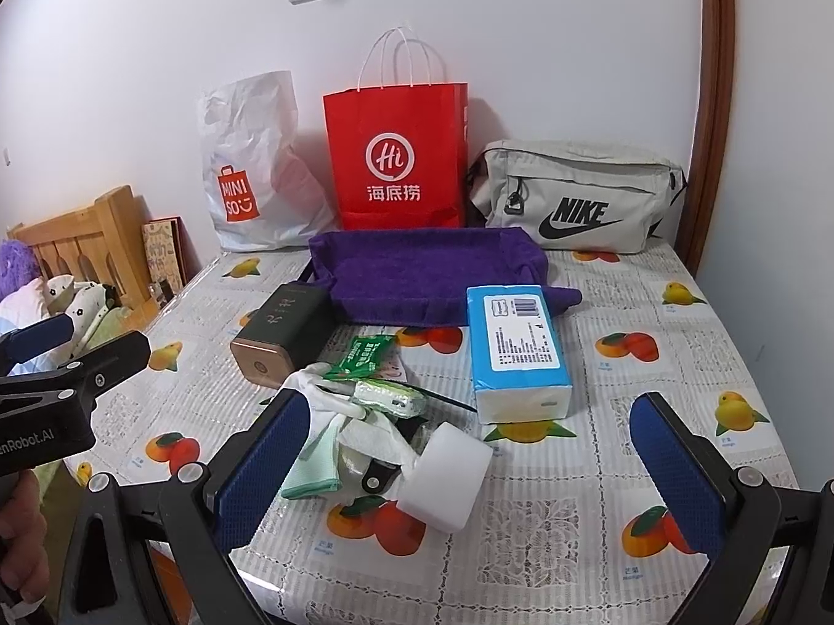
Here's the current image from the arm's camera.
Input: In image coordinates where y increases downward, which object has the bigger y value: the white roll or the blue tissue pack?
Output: the white roll
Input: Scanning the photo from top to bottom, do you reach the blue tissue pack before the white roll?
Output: yes
